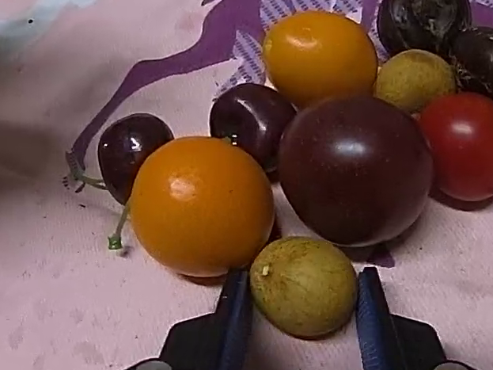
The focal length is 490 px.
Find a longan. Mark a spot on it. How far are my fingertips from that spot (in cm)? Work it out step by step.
Where the fingertips would meet: pixel (308, 294), depth ~ 12.9 cm
Longan: pixel (305, 285), depth ~ 11.1 cm
Forward = object depth - fingertip depth = 11.1 - 12.9 = -1.8 cm
Right of the fingertips ~ -0.1 cm
Down from the fingertips ~ -0.7 cm
Straight-line distance = sqrt(forward**2 + right**2 + down**2) = sqrt((-1.8)**2 + (-0.1)**2 + (-0.7)**2) = 1.9 cm
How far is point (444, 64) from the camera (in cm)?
15.0
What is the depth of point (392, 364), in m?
0.081
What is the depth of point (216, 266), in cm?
12.2
